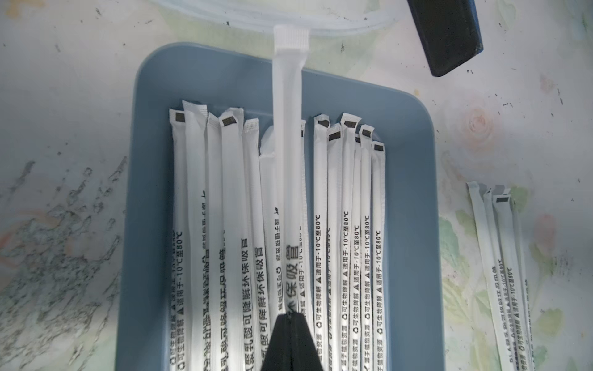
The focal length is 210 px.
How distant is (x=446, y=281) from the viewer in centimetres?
19.8

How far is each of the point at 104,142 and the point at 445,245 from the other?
28.4 cm

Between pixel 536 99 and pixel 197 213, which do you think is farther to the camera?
pixel 536 99

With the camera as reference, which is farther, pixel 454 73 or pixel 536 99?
pixel 536 99

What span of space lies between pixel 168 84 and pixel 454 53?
240 millimetres

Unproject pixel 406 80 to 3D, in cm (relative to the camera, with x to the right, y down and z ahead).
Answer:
(11.3, -10.6, 20.1)

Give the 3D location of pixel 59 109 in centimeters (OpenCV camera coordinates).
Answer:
(-13.4, -4.9, 12.1)

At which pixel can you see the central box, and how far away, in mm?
[410, 224], 159 mm

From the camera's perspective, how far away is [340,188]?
16.1cm

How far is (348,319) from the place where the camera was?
0.16 meters

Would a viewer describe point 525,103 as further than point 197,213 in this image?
Yes

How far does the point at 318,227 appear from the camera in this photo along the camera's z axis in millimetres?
149

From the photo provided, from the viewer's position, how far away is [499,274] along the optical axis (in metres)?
0.22

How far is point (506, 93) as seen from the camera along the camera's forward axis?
245 mm

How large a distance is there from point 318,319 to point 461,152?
0.21 m

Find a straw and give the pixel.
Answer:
(287, 129)

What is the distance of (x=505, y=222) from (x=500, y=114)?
0.12 meters

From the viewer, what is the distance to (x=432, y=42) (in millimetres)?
201

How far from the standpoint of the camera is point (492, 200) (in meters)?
0.22
